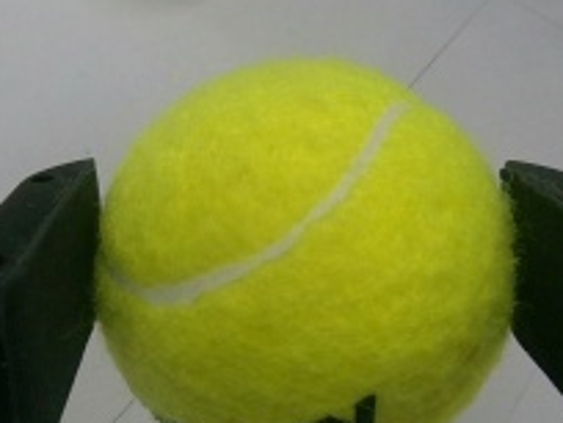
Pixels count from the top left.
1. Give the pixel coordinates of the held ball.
x=307, y=266
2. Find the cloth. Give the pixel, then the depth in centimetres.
The camera can't see the cloth from here.
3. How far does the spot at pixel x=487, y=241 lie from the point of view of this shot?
9.1cm
